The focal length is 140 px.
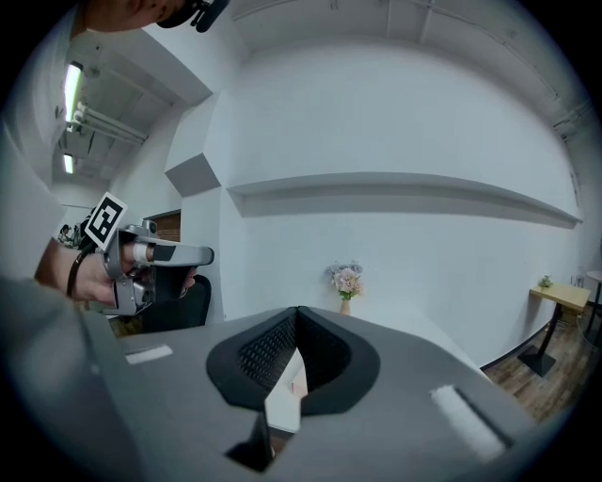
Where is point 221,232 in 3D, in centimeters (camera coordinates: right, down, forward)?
(-43.6, -3.9, 72.1)

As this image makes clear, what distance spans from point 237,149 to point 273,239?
0.591 metres

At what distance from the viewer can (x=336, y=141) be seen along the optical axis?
58.9 centimetres

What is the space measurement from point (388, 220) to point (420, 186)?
0.285 metres

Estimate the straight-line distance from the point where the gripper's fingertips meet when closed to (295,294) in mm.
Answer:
756

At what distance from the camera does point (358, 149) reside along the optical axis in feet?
1.850

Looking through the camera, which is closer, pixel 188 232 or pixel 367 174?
pixel 367 174

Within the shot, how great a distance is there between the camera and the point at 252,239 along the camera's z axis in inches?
34.64

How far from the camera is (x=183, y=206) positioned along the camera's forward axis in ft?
2.637

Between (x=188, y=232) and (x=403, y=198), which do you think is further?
(x=188, y=232)

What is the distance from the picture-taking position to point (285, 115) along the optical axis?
65.6 centimetres

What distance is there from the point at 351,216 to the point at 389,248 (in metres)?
0.265

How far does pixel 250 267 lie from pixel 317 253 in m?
0.446

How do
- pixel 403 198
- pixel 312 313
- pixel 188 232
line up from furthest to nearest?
pixel 188 232 > pixel 403 198 > pixel 312 313

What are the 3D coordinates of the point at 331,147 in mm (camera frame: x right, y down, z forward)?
(146, -434, 594)

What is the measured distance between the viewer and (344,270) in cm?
62.8

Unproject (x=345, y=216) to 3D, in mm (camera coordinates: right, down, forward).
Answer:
(241, -118, 734)

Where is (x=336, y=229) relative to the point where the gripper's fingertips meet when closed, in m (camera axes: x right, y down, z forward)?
(0.198, -0.106, 0.640)

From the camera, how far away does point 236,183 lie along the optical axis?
2.345 feet

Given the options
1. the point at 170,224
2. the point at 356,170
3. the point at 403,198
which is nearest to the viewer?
the point at 356,170

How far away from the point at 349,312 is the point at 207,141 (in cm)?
115.7

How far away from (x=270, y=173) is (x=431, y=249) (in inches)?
37.37

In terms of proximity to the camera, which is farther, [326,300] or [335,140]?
[326,300]

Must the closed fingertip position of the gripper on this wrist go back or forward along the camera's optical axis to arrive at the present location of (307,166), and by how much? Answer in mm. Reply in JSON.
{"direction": "forward", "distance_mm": 514}

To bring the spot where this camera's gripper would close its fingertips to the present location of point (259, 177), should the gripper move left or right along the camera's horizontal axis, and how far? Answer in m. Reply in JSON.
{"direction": "left", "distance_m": 0.207}

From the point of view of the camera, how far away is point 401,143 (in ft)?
1.683

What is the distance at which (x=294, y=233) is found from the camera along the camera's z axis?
0.807 m
